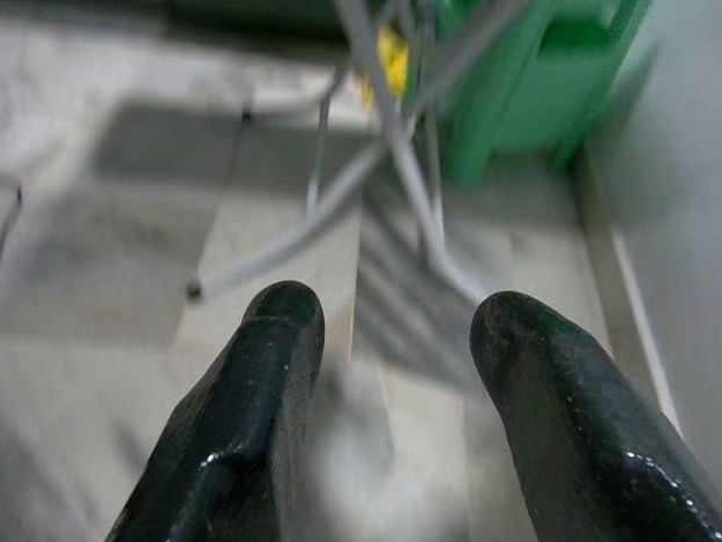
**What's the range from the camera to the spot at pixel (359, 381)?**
Approximately 30.0 in

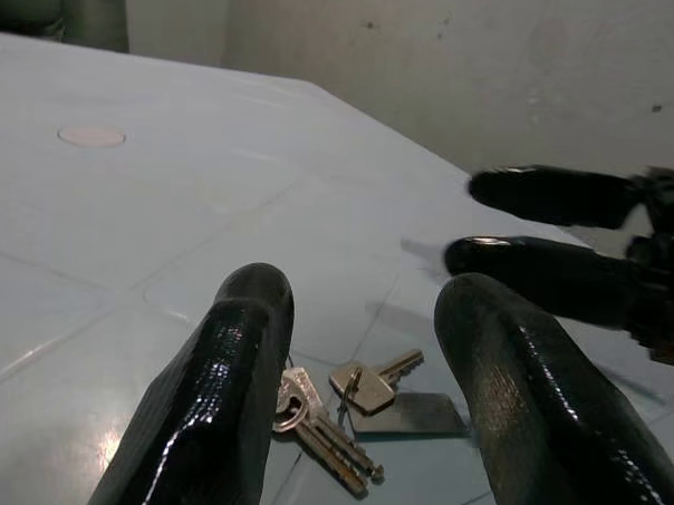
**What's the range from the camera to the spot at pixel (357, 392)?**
Approximately 7.4 in

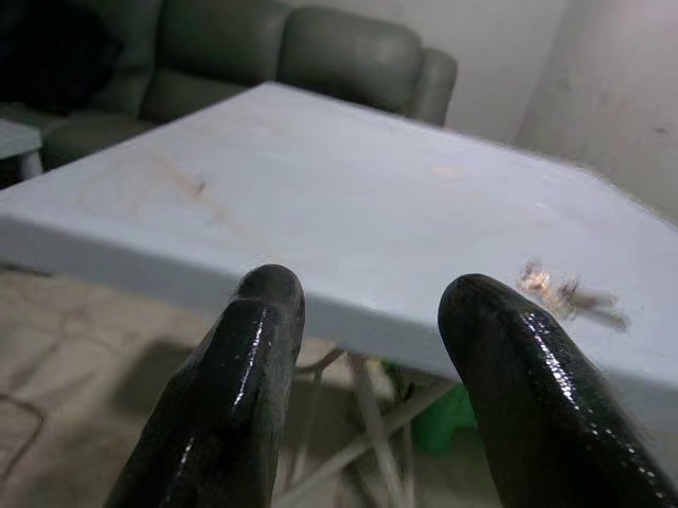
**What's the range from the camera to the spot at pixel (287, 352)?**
Approximately 3.2 in

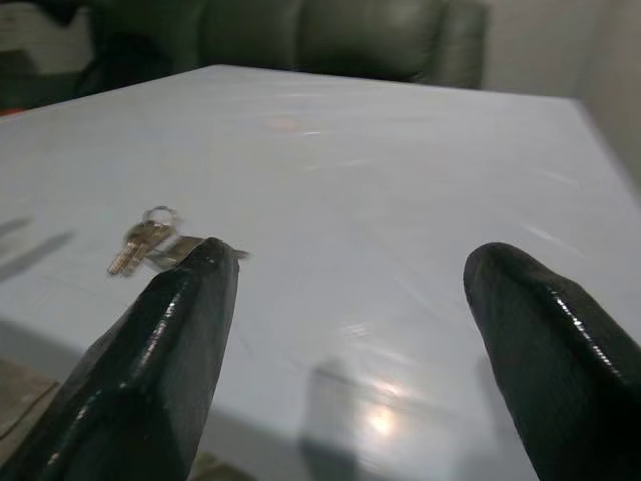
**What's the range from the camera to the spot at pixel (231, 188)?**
Approximately 13.9 in

